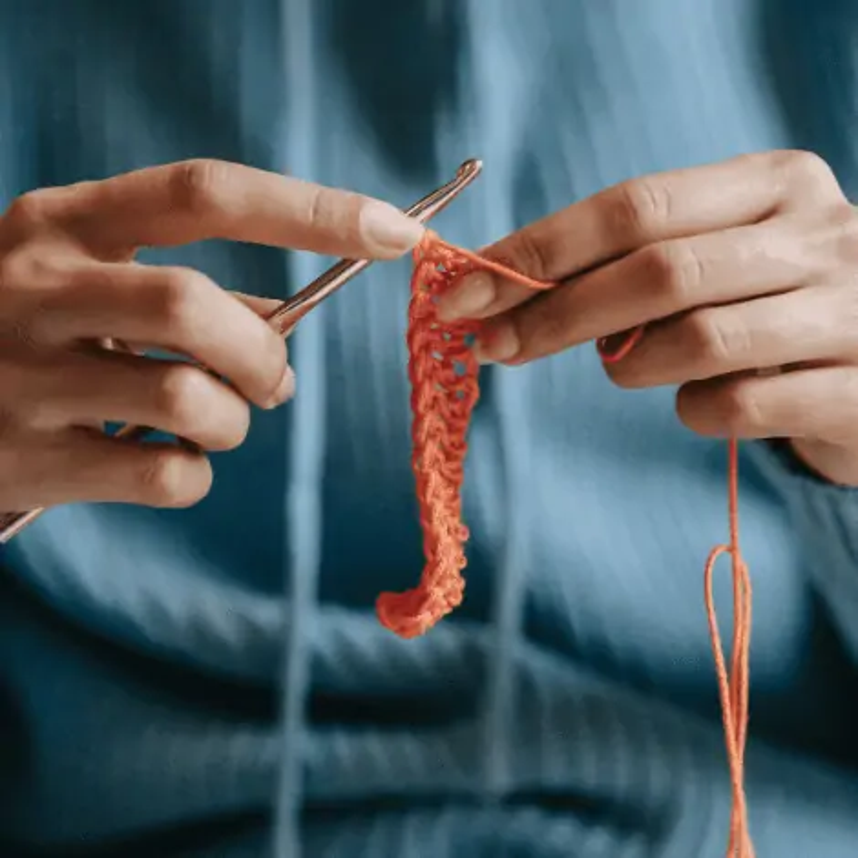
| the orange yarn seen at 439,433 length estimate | 80 mm |
